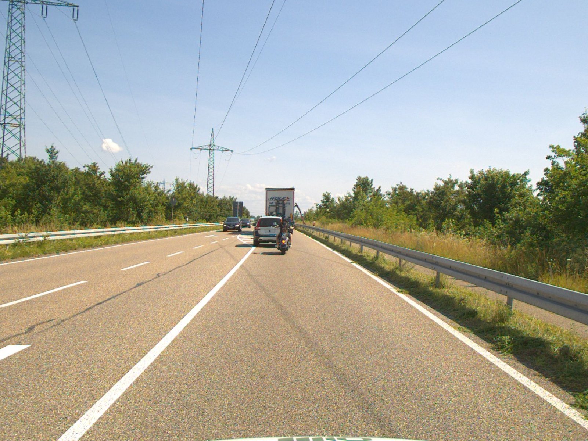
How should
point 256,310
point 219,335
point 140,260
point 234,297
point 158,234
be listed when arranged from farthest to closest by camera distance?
point 158,234, point 140,260, point 234,297, point 256,310, point 219,335

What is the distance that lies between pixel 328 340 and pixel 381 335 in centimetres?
78

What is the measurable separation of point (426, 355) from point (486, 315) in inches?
106

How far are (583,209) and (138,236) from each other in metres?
26.0

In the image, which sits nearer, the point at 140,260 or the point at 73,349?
the point at 73,349

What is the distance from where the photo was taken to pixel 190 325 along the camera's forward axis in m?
8.38

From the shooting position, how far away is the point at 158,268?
57.3 feet

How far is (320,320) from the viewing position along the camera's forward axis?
29.3 ft

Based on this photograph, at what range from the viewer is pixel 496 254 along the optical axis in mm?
20770

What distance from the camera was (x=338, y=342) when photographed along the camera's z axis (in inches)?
290

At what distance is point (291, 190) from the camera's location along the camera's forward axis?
173 ft

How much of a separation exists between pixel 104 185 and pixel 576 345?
146ft

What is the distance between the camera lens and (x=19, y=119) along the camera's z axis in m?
72.5

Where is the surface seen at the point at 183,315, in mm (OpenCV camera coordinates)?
(-1725, 1406, 9263)

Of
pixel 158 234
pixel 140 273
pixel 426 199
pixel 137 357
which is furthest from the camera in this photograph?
pixel 426 199

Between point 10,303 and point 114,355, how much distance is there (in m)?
4.45

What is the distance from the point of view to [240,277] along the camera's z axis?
49.3ft

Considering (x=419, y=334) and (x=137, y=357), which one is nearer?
(x=137, y=357)

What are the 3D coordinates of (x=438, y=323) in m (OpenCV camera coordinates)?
(2.13, 1.46, 8.78)

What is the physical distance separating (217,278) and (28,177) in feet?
102

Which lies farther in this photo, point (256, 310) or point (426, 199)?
point (426, 199)

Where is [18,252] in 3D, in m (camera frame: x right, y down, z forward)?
(-9.19, 1.02, 19.82)

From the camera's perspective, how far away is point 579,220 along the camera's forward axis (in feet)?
53.0
